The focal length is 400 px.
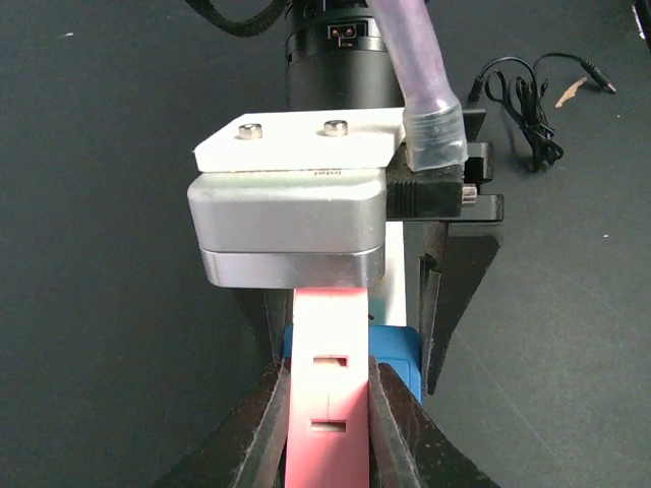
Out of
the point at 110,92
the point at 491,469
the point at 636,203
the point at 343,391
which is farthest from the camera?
the point at 110,92

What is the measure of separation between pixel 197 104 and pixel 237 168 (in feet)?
1.04

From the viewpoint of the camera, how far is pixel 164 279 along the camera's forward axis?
0.962ft

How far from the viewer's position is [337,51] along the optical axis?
0.472 feet

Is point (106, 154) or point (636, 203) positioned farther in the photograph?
point (106, 154)

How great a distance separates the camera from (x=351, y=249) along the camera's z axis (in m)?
0.08

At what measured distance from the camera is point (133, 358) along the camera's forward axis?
10.69 inches

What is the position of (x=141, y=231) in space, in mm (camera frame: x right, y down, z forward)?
(-145, -12, 313)

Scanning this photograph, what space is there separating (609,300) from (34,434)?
381mm

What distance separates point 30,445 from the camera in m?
0.26

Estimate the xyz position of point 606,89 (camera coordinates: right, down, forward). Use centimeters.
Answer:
(22.4, -12.6, 31.7)

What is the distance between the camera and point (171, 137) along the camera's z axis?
350 millimetres

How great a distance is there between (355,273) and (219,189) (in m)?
0.03

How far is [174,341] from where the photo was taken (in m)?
0.27

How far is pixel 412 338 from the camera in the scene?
171 mm

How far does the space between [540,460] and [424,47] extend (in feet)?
0.77

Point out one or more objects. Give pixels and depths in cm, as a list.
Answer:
- plug (599, 77): 31.5 cm
- blue outlet (399, 351): 16.7 cm

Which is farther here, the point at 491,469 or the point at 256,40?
the point at 256,40
